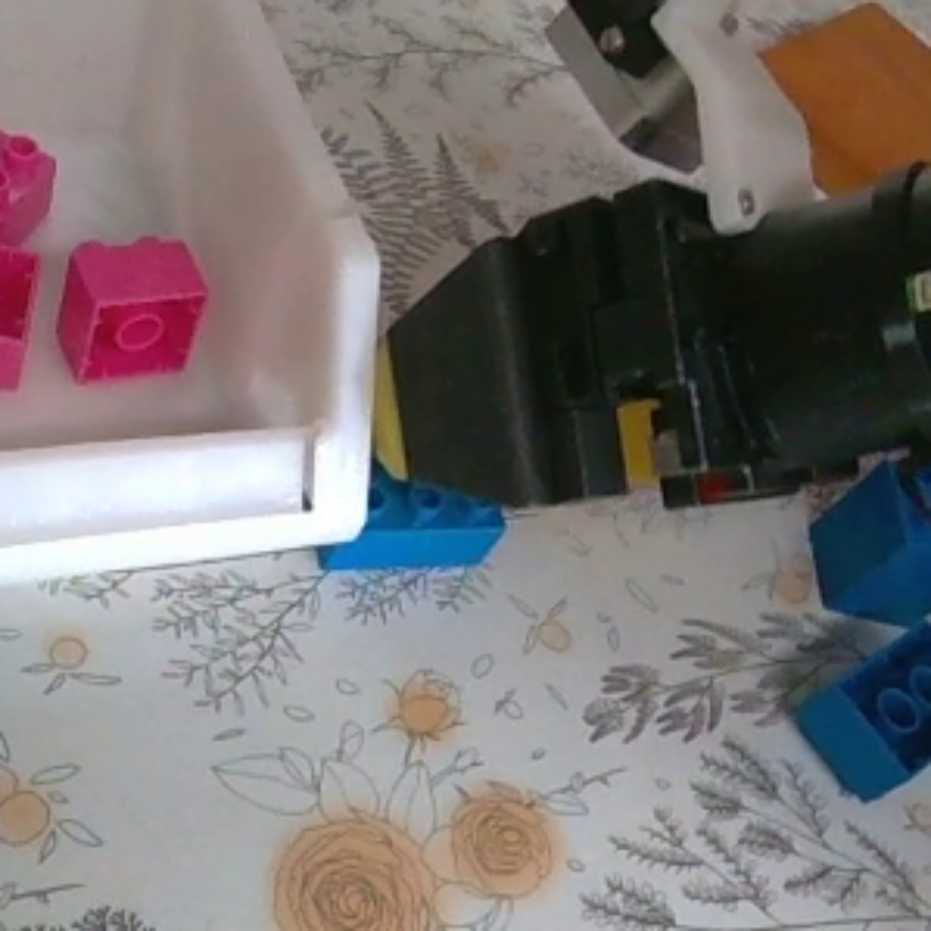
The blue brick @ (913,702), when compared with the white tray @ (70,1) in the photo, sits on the right.
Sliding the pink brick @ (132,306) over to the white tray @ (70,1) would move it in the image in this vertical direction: up.
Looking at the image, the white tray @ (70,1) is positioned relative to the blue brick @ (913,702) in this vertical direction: up.
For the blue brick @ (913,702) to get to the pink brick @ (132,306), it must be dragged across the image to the left.
